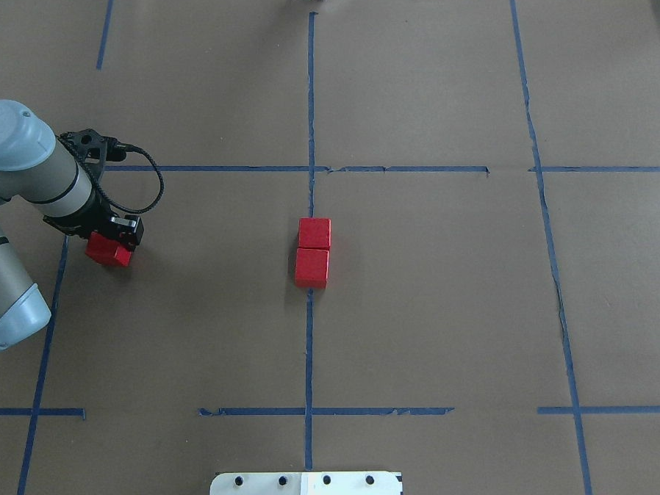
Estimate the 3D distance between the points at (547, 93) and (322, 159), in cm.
44.3
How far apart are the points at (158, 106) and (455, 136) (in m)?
0.542
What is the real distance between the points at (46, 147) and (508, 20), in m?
0.876
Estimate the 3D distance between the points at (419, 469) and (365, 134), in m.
0.554
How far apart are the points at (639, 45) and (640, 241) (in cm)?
40.8
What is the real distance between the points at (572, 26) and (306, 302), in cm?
76.2
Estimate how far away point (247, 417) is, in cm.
75.2
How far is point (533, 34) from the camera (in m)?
1.006
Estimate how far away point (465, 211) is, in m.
0.869
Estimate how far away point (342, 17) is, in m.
1.019
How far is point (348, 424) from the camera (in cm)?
75.2
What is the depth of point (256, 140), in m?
0.922
